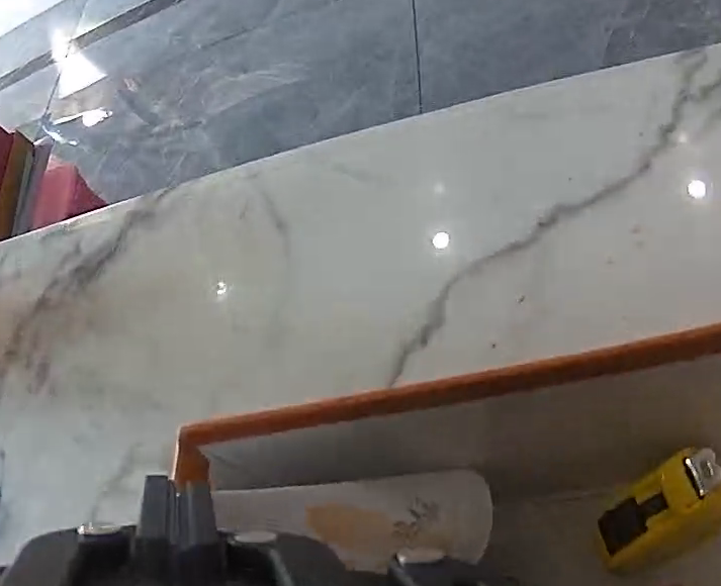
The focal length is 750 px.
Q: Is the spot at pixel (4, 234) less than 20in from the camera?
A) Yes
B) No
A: B) No
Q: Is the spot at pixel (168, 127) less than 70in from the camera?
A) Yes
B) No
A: A) Yes
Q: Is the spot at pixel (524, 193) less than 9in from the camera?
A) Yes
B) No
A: B) No
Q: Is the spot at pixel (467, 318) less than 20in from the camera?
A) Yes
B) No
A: A) Yes
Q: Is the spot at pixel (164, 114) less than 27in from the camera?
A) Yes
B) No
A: B) No
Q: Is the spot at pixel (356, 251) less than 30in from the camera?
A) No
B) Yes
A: B) Yes
